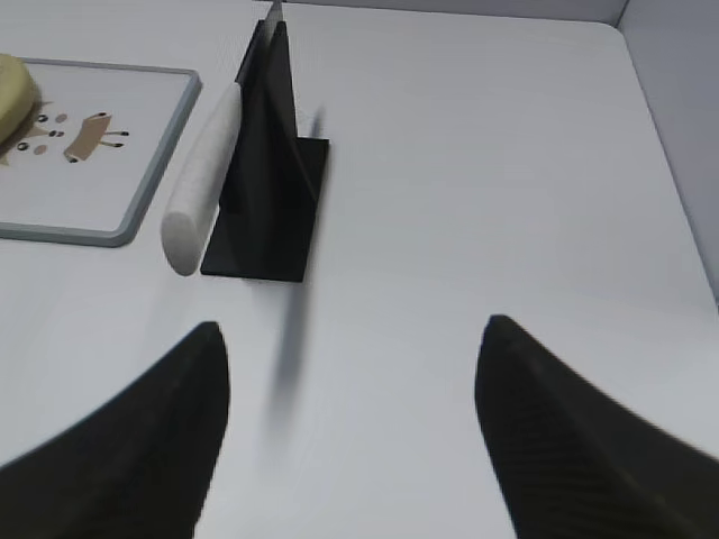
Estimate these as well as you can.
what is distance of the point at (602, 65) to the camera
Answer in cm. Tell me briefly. 57.8 cm or so.
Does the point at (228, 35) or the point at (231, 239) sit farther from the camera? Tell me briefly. The point at (228, 35), it's more distant.
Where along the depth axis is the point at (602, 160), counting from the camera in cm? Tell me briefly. Depth: 49.4 cm.
